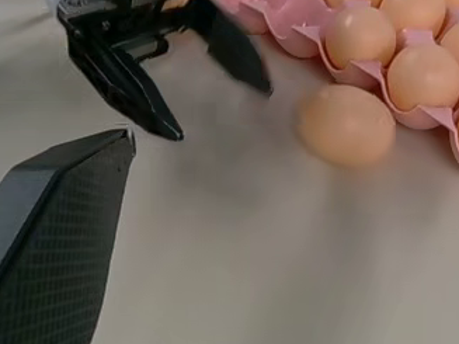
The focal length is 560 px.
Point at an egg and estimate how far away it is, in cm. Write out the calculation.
Location: (344, 124)
Edges: (298, 120), (395, 132)
Apparent size = √((395 − 298)² + (132 − 120)²) = 98 px
True size ≈ 5.2 cm
Depth = focal length × true size / apparent size = 560 × 5.2 / 98 = 29.7 cm
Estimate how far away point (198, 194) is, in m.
0.27
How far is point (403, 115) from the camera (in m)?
0.30
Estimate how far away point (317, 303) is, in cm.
22.5
